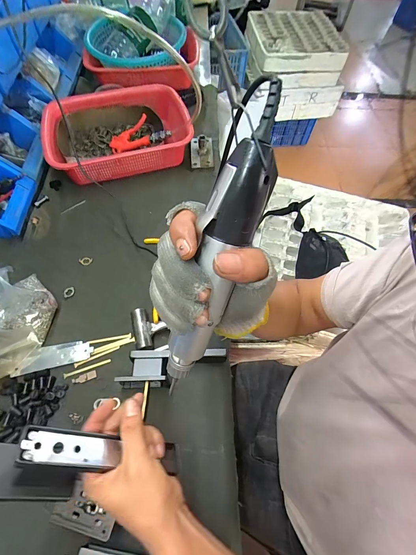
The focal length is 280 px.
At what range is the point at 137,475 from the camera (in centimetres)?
27.2

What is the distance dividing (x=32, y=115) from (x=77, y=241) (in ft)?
1.32

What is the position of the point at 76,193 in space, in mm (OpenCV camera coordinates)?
(-334, -214, 718)

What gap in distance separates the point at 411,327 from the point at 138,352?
39.1 centimetres

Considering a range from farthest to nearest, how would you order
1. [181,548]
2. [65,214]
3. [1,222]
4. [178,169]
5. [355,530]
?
1. [178,169]
2. [65,214]
3. [1,222]
4. [355,530]
5. [181,548]

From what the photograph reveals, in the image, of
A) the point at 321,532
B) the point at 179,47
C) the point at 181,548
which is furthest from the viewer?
the point at 179,47

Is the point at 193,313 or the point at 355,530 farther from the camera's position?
the point at 355,530

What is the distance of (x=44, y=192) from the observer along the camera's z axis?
71.3cm

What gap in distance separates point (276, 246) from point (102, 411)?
0.62 meters

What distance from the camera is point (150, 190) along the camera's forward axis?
28.38 inches

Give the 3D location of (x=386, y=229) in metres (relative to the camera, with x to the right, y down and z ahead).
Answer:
(0.561, -0.149, 0.887)

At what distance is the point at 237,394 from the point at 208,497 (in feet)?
0.71

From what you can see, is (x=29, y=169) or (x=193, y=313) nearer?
(x=193, y=313)

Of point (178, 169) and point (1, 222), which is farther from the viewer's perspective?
point (178, 169)

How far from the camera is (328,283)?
0.39m

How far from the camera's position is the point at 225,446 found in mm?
453

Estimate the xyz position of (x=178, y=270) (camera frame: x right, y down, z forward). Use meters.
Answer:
(-0.021, -0.005, 0.201)

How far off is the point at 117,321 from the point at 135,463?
30.6 cm

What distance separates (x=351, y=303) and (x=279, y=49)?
6.342ft

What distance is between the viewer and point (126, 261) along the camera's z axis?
60.9cm

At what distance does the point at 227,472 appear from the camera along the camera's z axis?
433mm

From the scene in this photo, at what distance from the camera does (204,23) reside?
1310 mm

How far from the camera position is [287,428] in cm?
49.4
